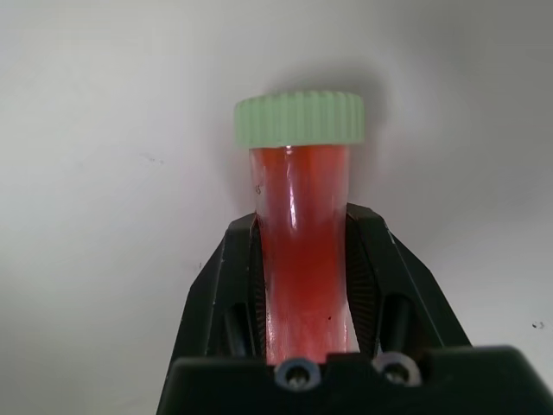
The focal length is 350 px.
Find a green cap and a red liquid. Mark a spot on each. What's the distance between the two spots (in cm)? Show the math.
Green cap: at (290, 118), depth ≈ 7.5 cm
Red liquid: at (300, 181), depth ≈ 8.1 cm
Difference across the image ≈ 1.4 cm
Depth difference = 8.1 - 7.5 = 0.6 cm
Total distance = sqrt(difference across the image^2 + depth difference^2) = sqrt(1.4^2 + 0.6^2) = 1.5 cm
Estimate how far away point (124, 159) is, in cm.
11.0
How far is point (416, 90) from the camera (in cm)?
10.1
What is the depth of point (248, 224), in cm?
8.7
